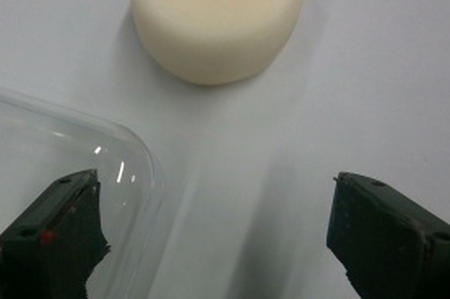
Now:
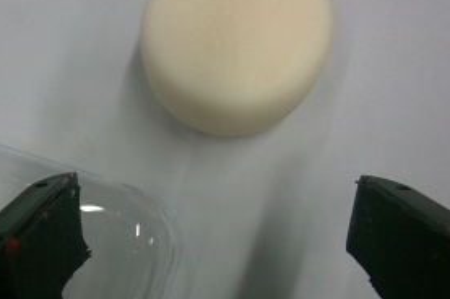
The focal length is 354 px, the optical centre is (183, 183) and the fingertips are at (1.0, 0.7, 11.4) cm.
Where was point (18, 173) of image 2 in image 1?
[21, 116]
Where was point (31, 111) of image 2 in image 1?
[35, 59]
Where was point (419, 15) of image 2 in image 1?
out of view
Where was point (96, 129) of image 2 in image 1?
[94, 75]
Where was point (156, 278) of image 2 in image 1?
[138, 218]
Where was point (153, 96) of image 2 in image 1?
[141, 45]
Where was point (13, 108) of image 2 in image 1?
[17, 55]
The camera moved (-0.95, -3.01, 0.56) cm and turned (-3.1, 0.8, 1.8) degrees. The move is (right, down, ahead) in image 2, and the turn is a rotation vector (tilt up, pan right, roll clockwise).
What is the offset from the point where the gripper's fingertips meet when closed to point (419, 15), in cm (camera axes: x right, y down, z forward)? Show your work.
In image 1: out of view, so can't triangulate
Depth by eye ≈ 14.3 cm
Right of the camera ≈ 9.7 cm
Down from the camera ≈ -6.9 cm
Offset = (right, down, depth) − fingertips = (9.7, -6.9, 14.3) − (1.0, 0.7, 11.4) = (8.7, -7.6, 2.9) cm
Would closing now pinch that exact spot? no
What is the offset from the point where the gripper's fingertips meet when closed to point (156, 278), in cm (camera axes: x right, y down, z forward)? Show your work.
In image 1: (138, 218)
Lens distortion: small
Without the rotation = (138, 218) rotated by (3.1, -0.8, -1.8) degrees = (134, 200)
Parallax in y = 200 − 278 = -78 px
Pixels from centre = 200 − 183 = 17 px
Depth = (focal length × move down − pixels from centre × move ahead) ÷ parallax = (354 × (-3.01) − 17 × 0.56) ÷ (-78) = (-1065.54 − 9.52) ÷ (-78) = -1075.06 ÷ (-78) = 13.8 cm
Right of the camera = (x − centre x) × depth ÷ focal length = (156 − 183) × 13.8 ÷ 354 = -1.1 cm
Down from the camera = (y − centre y) × depth ÷ focal length = (278 − 183) × 13.8 ÷ 354 = 3.7 cm
Offset = (right, down, depth) − fingertips = (-1.1, 3.7, 13.8) − (1.0, 0.7, 11.4) = (-2.1, 3.0, 2.4) cm
Would closing now pinch that exact spot? no
